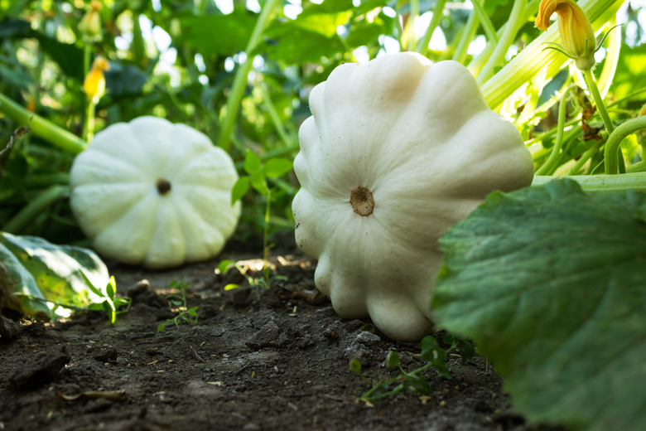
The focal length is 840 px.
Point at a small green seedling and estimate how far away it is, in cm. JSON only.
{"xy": [414, 375], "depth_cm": 51.4}
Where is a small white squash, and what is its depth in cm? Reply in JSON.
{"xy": [397, 181], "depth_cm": 56.3}
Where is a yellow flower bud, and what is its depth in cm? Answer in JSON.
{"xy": [96, 79], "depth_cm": 97.4}
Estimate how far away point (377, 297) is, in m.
0.60
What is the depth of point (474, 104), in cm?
57.0
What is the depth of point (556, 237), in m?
0.47
